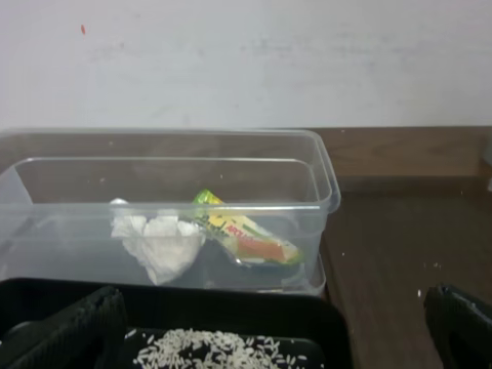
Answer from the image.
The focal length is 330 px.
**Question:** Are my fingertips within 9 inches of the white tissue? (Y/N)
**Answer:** Y.

